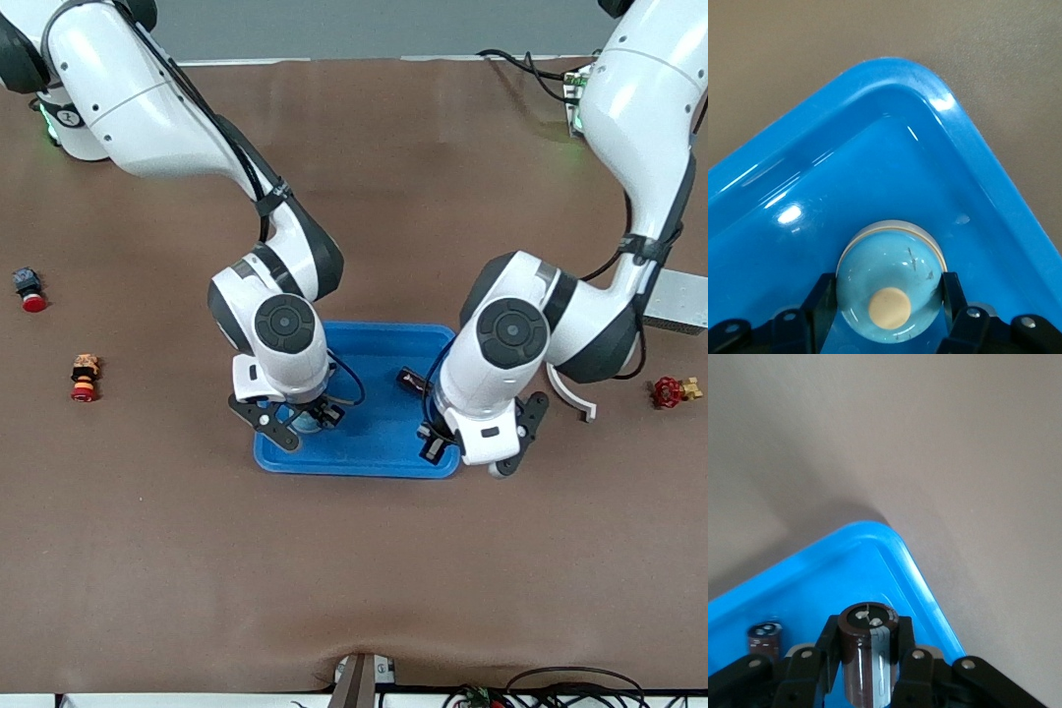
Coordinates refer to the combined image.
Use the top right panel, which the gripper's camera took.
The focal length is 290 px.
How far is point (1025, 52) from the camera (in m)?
0.167
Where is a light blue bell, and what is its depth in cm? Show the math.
Pixel: (886, 280)
Edges: (880, 342), (899, 220)
Apparent size = sqrt((899 - 880)**2 + (342 - 220)**2) = 123 px
Physical size ~ 6.2 cm
Depth = focal length * physical size / apparent size = 290 * 6.2 / 123 = 14.6 cm
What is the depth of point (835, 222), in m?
0.173
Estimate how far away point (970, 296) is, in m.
0.177
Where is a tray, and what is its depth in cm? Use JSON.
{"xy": [981, 148], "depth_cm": 14.0}
